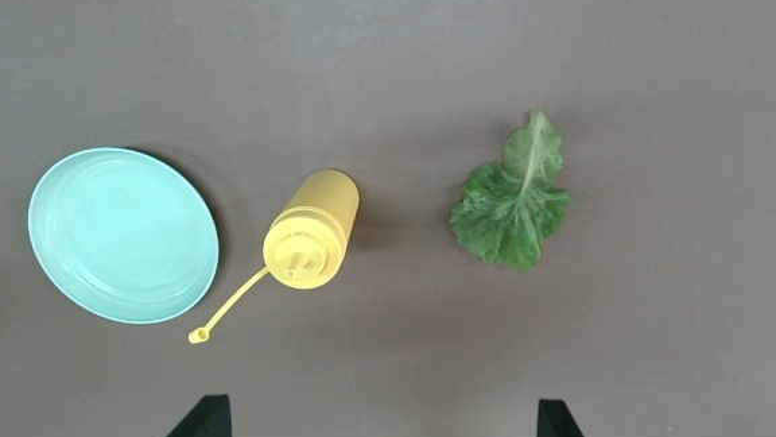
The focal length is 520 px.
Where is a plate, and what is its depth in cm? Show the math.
Position in the image: (121, 232)
Endpoints: (30, 236), (217, 236)
Size in the image = 217 - 30 = 187 px
Real size ≈ 19.6 cm
Distance = focal length × real size / size in the image = 520 × 19.6 / 187 = 54.5 cm
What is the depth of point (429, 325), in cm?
61.2
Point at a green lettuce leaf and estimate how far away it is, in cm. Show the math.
Position in the image: (508, 212)
Endpoints: (479, 257), (557, 131)
Size in the image = √((557 - 479)² + (257 - 131)²) = 148 px
Real size ≈ 15.7 cm
Distance = focal length × real size / size in the image = 520 × 15.7 / 148 = 55.2 cm
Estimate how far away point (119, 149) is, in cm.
52.1
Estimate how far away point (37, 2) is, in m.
0.499
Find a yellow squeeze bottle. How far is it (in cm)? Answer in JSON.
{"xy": [305, 247], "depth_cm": 39.6}
